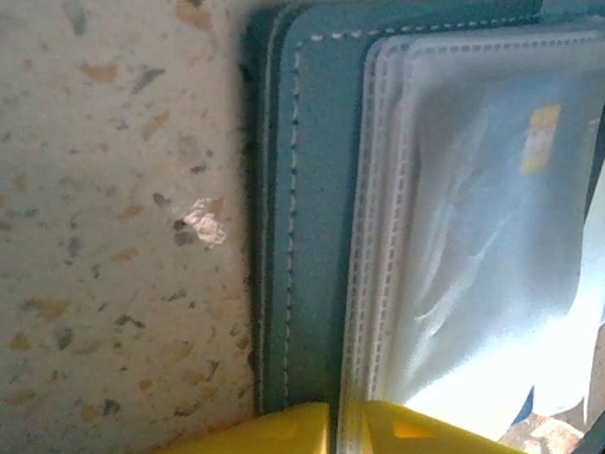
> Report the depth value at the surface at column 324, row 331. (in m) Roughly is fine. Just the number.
0.08
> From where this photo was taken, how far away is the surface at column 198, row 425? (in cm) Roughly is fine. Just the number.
8
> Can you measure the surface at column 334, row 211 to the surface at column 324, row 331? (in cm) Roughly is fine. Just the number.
2
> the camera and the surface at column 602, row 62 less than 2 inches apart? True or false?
false
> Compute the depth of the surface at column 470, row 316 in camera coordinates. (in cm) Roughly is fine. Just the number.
9
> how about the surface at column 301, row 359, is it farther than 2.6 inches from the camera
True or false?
true
